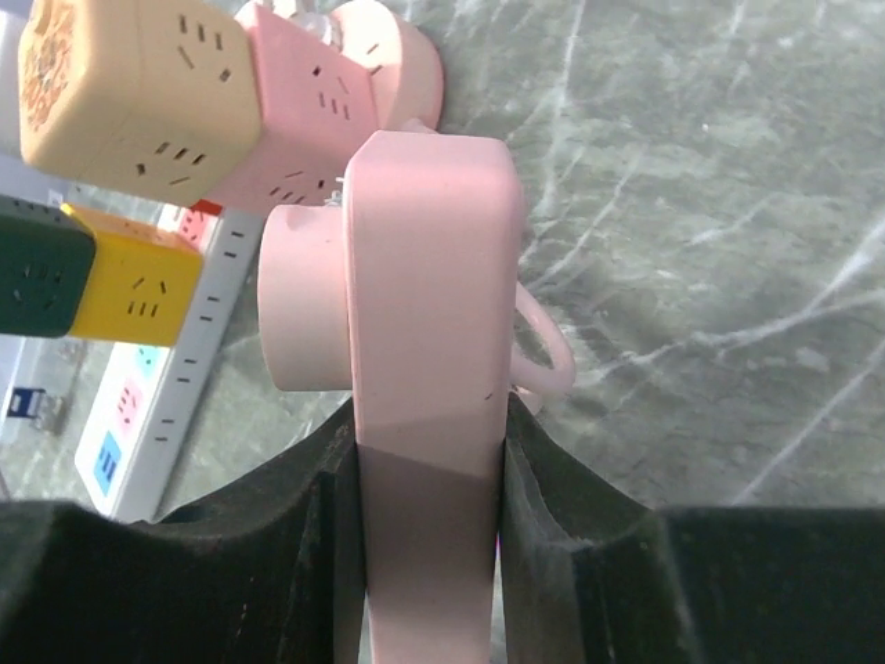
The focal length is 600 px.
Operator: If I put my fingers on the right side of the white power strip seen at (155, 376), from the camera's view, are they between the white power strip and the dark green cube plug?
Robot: No
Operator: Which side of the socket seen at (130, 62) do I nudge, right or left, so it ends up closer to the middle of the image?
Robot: Left
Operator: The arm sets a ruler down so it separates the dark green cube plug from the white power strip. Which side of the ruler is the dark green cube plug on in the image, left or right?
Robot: Left
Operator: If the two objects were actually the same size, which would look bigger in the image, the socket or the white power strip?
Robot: The socket
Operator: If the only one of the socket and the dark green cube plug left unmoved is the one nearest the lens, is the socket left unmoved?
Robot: Yes
